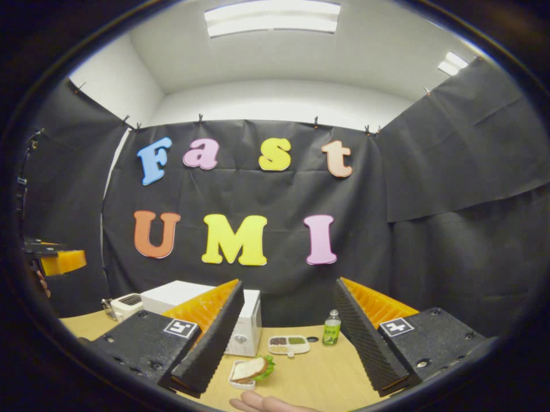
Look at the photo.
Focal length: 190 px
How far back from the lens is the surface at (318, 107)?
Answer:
The range from the camera to the surface at (318, 107) is 1510 millimetres.
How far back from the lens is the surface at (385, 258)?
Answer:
The range from the camera to the surface at (385, 258) is 832 millimetres.
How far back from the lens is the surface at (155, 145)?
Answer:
The range from the camera to the surface at (155, 145) is 966 millimetres.
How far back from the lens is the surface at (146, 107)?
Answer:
The range from the camera to the surface at (146, 107) is 1289 millimetres.
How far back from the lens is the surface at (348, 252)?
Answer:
The range from the camera to the surface at (348, 252) is 907 millimetres.
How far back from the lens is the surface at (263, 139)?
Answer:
The range from the camera to the surface at (263, 139) is 1085 millimetres.
